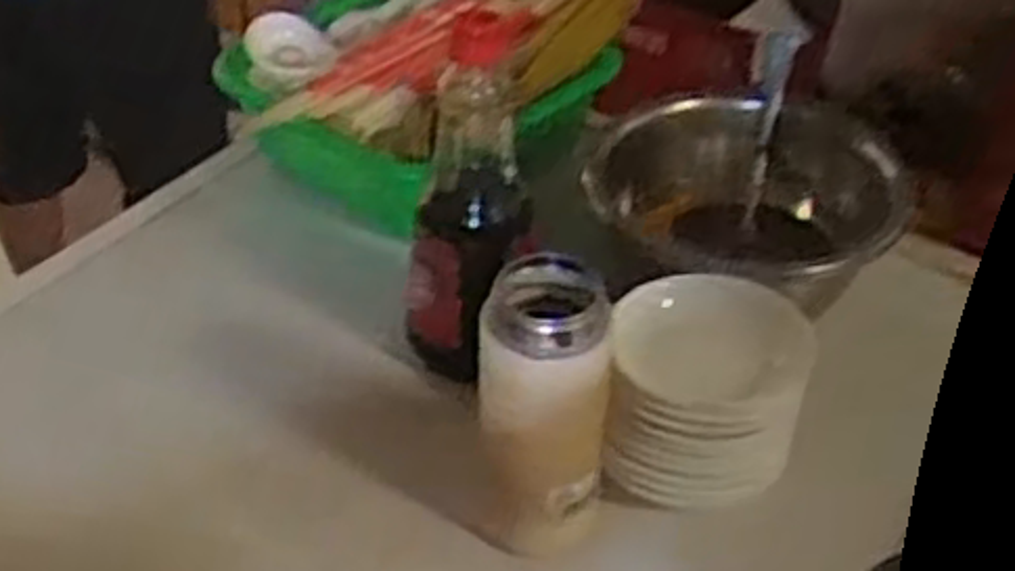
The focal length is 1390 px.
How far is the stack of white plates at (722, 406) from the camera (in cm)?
69.5
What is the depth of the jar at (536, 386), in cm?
65.4
